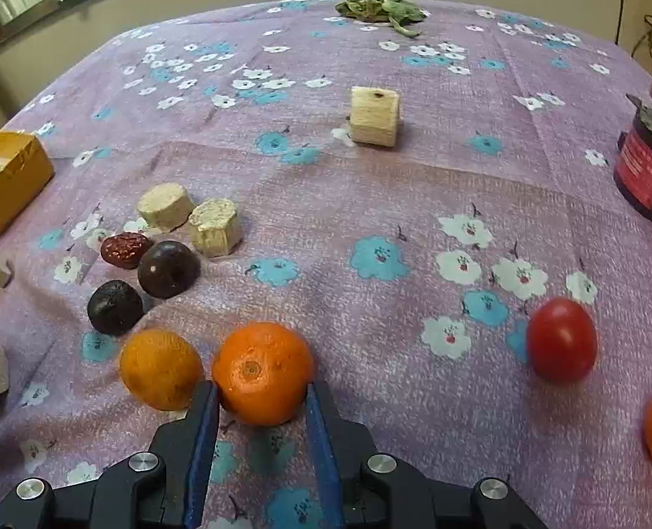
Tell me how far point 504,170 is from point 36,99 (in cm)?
61.0

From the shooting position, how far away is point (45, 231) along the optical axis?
0.207m

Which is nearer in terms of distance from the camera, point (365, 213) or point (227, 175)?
point (365, 213)

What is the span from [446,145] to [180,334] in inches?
7.30

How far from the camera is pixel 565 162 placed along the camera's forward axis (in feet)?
0.678

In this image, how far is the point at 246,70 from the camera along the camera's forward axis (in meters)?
0.319

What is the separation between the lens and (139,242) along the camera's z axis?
17.2 cm

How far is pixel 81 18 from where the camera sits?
41.06 inches

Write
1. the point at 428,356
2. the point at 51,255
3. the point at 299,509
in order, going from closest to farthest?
1. the point at 299,509
2. the point at 428,356
3. the point at 51,255

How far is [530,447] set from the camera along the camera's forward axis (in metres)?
0.112

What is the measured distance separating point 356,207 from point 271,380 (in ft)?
0.357

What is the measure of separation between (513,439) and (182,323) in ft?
0.467

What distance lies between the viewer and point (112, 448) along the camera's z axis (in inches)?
4.64

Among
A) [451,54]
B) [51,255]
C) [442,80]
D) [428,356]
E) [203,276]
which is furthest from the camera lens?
[451,54]

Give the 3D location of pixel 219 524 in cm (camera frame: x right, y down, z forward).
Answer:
(-3.3, 8.9, 10.4)

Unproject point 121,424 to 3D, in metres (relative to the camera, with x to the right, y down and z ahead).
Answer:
(-0.080, 0.064, 0.125)

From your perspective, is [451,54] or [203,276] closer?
[203,276]

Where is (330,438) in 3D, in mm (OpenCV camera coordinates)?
(2, 43, 87)

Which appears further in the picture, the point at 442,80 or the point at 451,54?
the point at 451,54

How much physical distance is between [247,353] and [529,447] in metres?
0.108

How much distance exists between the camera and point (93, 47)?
3.800 feet

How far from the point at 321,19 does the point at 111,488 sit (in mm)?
507

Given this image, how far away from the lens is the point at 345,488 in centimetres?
7.1
